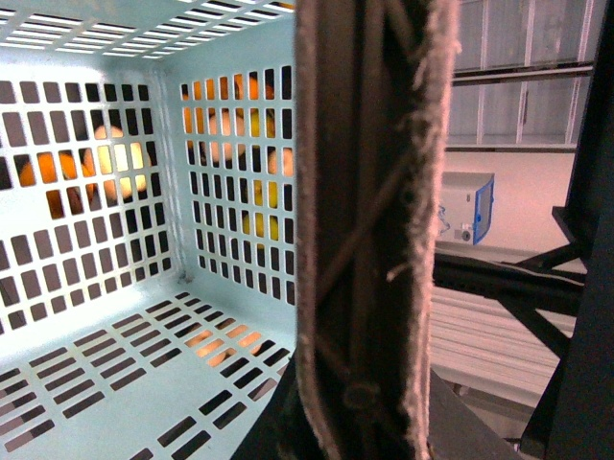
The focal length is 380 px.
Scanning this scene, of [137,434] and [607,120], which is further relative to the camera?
[607,120]

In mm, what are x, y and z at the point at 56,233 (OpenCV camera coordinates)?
(-184, -1, 279)

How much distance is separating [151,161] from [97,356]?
15.9cm

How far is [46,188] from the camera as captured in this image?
0.269m

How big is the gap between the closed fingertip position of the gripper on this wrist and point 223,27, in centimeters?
19.4

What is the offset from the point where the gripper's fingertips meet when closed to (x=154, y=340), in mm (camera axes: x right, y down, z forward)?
(-130, 65, 199)

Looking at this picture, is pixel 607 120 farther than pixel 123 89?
Yes

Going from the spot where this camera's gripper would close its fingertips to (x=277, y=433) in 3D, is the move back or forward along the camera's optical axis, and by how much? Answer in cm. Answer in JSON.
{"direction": "back", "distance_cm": 4.6}

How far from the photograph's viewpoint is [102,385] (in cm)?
26.5

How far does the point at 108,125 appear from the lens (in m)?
0.291

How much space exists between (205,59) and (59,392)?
249 mm

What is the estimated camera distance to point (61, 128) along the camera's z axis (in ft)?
0.885

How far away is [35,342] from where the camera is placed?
286mm

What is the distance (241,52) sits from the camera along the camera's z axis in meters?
0.236

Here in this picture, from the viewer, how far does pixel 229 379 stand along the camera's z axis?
0.269 m

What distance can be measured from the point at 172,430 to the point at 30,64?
9.92 inches

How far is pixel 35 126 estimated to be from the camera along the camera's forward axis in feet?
0.847

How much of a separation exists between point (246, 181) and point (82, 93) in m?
0.134

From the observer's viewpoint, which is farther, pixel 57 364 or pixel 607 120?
pixel 607 120

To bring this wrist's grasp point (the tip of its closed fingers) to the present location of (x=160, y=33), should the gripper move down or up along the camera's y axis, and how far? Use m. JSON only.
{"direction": "up", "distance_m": 0.140}

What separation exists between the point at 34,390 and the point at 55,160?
0.160 m

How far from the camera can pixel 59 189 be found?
0.905 ft

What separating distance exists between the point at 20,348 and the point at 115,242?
10.0 centimetres

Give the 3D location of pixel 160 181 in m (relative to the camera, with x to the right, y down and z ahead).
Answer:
(-0.123, -0.045, 0.323)

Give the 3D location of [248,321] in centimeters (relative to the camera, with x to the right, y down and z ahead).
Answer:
(-4.6, 7.0, 30.7)
